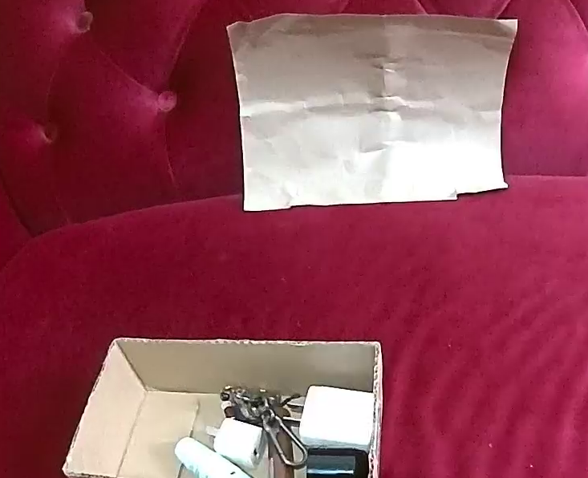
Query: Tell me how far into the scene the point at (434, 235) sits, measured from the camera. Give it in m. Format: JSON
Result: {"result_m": 0.494}
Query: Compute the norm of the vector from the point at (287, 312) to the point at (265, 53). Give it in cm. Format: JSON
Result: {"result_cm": 28.7}
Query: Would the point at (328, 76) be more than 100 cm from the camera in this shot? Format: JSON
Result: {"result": false}
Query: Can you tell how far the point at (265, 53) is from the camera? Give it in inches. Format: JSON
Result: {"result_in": 20.6}
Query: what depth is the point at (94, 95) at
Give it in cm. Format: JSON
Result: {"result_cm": 59.5}
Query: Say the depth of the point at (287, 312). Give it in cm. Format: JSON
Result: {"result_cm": 44.7}
